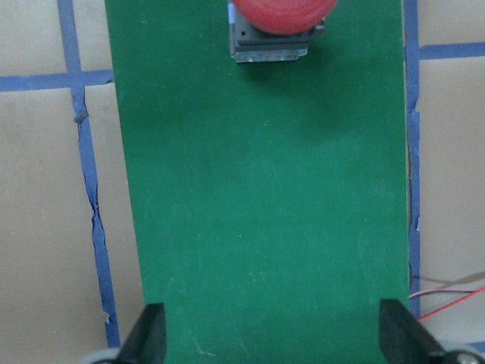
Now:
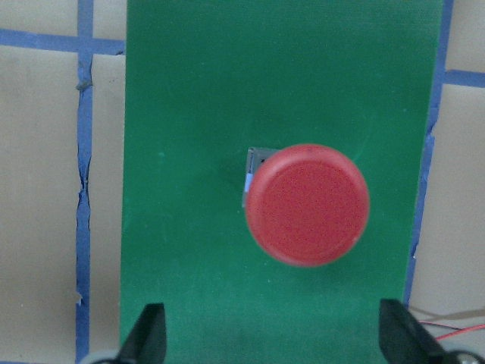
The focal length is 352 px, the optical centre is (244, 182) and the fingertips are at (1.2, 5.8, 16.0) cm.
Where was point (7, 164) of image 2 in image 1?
[21, 202]
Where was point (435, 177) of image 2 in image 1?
[426, 151]
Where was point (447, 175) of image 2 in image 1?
[437, 147]
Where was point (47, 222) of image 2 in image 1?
[66, 250]
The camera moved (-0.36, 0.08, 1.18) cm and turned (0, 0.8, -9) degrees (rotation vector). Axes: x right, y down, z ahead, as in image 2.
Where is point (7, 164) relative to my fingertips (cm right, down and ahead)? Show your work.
Match in image 1: (21, 202)
Lens distortion: small
With the camera's turn undone = (21, 202) rotated by (0, -0.8, 9) degrees = (14, 166)
Parallax in x = 14 − 7 = 7 px, too small to triangulate
Depth ≈ 24.3 cm
Right of the camera = (x − centre x) × depth / focal length = (7 − 244) × 24.3 / 352 = -16.4 cm
Down from the camera = (y − centre y) × depth / focal length = (164 − 182) × 24.3 / 352 = -1.2 cm
Offset = (right, down, depth) − fingertips = (-16.4, -1.2, 24.3) − (1.2, 5.8, 16.0) = (-17.6, -7.0, 8.3) cm
Would closing now pinch that exact spot? no
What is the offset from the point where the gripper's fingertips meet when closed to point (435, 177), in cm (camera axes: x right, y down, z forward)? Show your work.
Match in image 1: (426, 151)
Lens distortion: small
With the camera's turn undone = (426, 151) rotated by (0, -0.8, 9) degrees = (422, 179)
Parallax in x = 422 − 435 = -13 px
Pixels from centre = 422 − 244 = 178 px
Depth = (focal length × move right − pixels from centre × move ahead) / parallax = (352 × (-0.36) − 178 × 1.18) / (-13) = (-126.72 − 210.04) / (-13) = -336.76 / (-13) = 25.9 cm
Right of the camera = (x − centre x) × depth / focal length = (435 − 244) × 25.9 / 352 = 14.1 cm
Down from the camera = (y − centre y) × depth / focal length = (177 − 182) × 25.9 / 352 = -0.4 cm
Offset = (right, down, depth) − fingertips = (14.1, -0.4, 25.9) − (1.2, 5.8, 16.0) = (12.9, -6.2, 9.9) cm
Would closing now pinch that exact spot? no
